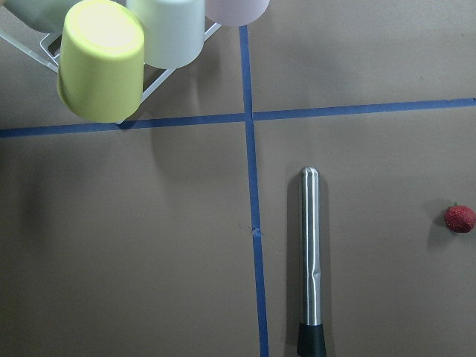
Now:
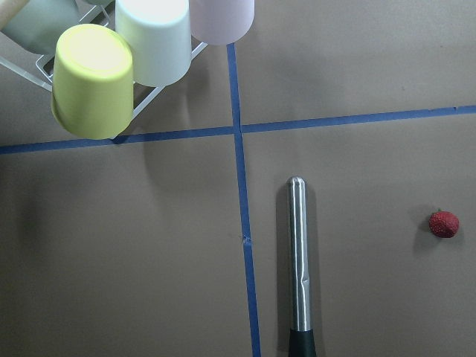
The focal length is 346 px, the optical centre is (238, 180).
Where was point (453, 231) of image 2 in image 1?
[470, 226]
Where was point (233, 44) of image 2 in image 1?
[245, 27]
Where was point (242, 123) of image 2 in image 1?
[254, 111]
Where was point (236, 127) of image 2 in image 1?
[247, 114]
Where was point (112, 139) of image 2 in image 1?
[118, 124]
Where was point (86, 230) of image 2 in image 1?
[91, 218]
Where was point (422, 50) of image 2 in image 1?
[443, 38]
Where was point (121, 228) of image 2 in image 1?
[127, 217]
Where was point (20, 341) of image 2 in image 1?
[21, 330]
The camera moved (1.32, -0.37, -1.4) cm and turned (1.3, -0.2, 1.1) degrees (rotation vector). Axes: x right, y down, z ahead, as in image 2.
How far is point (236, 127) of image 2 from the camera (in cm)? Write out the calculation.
Same point in image 1: (247, 114)
Lens distortion: small
Corrected for the turn = (247, 114) rotated by (-1.3, 0.2, -1.1) degrees = (247, 122)
Parallax in x = 247 - 236 = 11 px
Pixels from centre = 247 - 238 = 9 px
Depth = (focal length * move right - pixels from centre * move ahead) / parallax = (346 * 1.32 - 9 * (-1.4)) / 11 = (456.72 - (-12.6)) / 11 = 469.32 / 11 = 42.7 cm
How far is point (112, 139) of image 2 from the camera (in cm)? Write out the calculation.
Same point in image 1: (118, 124)
Lens distortion: small
Corrected for the turn = (118, 124) rotated by (-1.3, 0.2, -1.1) degrees = (119, 134)
Parallax in x = 119 - 112 = 7 px, too small to triangulate
Depth ~ 42.1 cm
